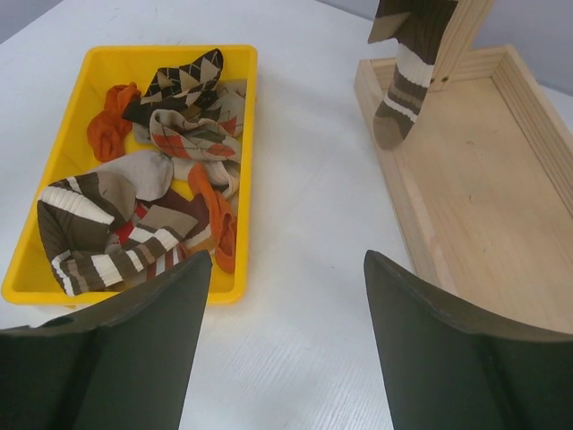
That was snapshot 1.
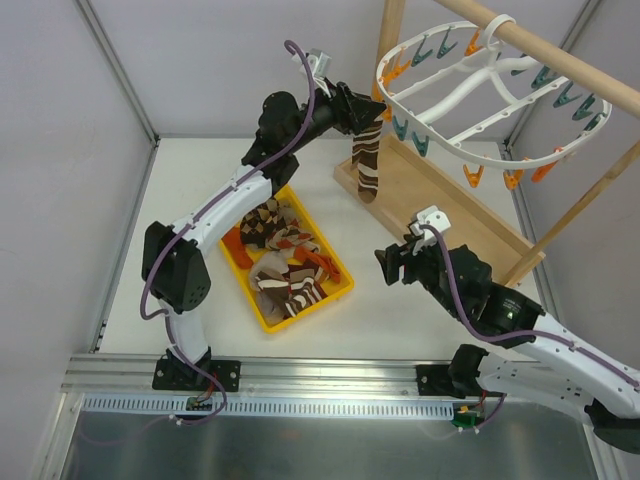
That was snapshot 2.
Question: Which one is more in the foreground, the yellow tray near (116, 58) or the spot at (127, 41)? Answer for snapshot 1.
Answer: The yellow tray near (116, 58), by the look of it.

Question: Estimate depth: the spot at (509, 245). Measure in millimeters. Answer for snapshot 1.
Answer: Its depth is about 428mm.

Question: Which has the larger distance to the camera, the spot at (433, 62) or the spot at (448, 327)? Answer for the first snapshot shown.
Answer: Looks like the spot at (433, 62).

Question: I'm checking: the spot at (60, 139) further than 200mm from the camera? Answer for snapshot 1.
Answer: Yep

